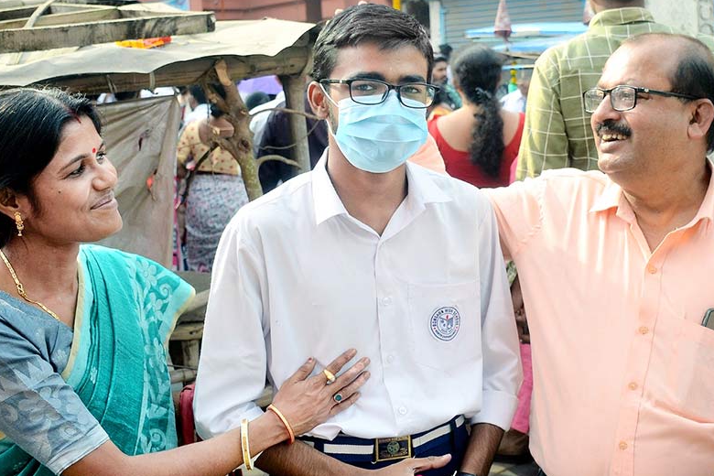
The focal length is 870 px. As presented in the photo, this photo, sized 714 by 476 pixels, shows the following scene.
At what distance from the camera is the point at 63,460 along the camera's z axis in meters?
1.80

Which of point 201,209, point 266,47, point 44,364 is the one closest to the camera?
point 44,364

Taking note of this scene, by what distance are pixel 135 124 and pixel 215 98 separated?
1.59 feet

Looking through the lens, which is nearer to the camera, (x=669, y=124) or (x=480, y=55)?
(x=669, y=124)

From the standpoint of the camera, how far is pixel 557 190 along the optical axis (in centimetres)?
214

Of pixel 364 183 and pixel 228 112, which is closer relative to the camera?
pixel 364 183

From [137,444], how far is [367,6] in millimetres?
1165

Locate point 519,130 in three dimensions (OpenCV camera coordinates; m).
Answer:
(0.91, -0.60, 4.84)

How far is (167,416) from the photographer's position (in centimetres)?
216

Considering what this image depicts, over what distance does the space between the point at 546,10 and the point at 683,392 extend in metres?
16.6

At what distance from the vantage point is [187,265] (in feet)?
22.0

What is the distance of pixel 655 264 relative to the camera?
195 cm

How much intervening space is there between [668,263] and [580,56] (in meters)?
1.35

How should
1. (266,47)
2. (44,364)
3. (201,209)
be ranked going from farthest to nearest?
(201,209) > (266,47) > (44,364)

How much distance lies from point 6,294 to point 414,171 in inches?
38.0

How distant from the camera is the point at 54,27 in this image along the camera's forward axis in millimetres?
4313

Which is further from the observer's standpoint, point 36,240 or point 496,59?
point 496,59

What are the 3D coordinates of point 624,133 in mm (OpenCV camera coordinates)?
(618, -242, 1990)

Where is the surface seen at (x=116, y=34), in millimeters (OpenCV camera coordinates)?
(-1226, -1040, 4449)

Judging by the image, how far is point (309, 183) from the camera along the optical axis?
2051mm

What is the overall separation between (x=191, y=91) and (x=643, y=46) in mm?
7634

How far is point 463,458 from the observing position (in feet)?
6.78

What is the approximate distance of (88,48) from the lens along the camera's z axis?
14.7 feet
